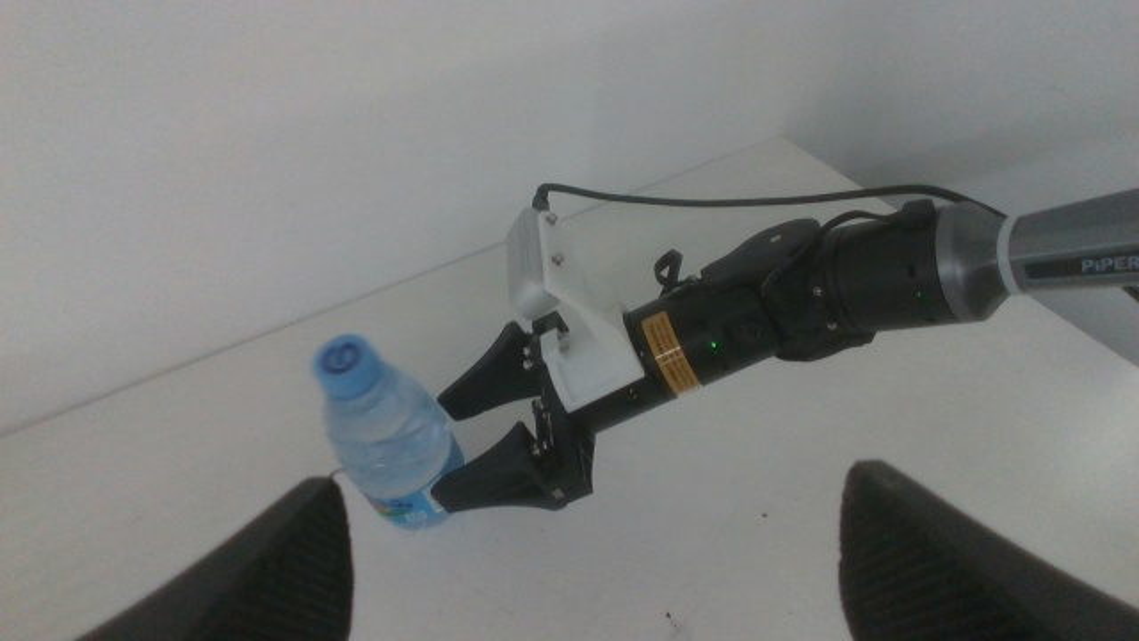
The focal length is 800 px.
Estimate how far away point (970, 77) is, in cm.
83.9
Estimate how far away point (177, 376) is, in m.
0.631
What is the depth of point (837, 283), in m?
0.401
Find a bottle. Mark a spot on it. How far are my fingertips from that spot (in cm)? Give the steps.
Where the fingertips would meet: pixel (596, 530), depth: about 11.9 cm
Bottle: pixel (397, 451), depth: about 46.6 cm
Ahead = object depth - fingertip depth = 46.6 - 11.9 = 34.7 cm
Right of the fingertips: about -10.3 cm
Down from the fingertips: about 4.4 cm
Total distance = sqrt(ahead^2 + right^2 + down^2) = sqrt(34.7^2 + (-10.3)^2 + 4.4^2) = 36.5 cm
